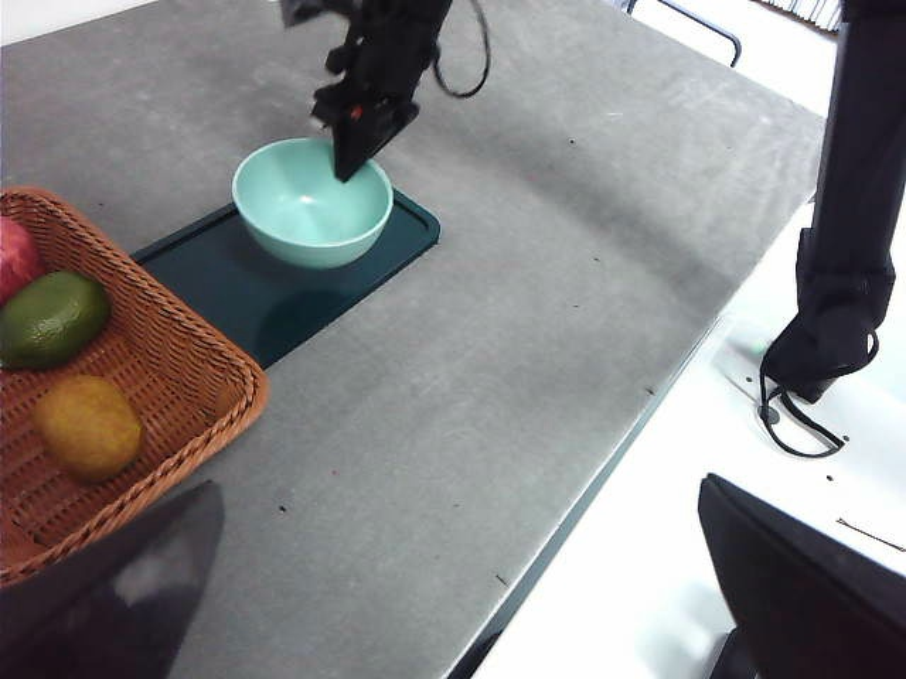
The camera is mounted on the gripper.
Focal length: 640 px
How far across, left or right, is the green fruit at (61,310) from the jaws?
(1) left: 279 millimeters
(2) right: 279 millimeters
(1) left: 279 millimeters
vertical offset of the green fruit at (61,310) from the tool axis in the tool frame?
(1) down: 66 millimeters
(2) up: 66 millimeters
(1) down: 66 millimeters
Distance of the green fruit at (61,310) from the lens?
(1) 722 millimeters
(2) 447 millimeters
(2) 447 millimeters
